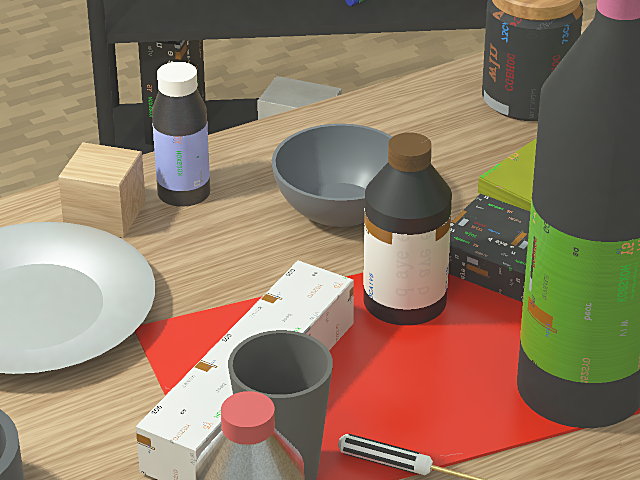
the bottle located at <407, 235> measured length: 0.14 m
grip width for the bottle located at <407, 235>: 0.06 m
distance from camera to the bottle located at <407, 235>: 1.24 m
